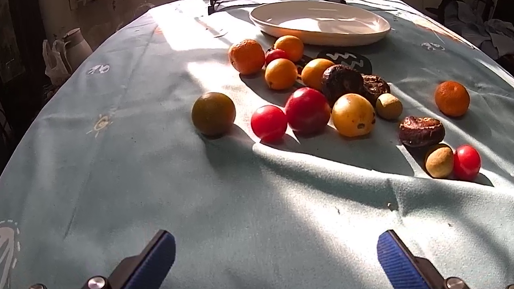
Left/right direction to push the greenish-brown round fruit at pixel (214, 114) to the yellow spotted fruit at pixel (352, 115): right.
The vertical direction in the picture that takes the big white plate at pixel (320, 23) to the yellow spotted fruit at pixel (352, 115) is down.
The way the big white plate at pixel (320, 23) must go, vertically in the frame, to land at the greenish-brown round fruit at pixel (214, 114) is down.
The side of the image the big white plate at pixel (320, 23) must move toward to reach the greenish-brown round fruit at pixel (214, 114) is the left.
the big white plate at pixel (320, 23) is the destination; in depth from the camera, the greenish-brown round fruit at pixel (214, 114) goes farther
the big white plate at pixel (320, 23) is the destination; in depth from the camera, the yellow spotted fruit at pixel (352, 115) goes farther
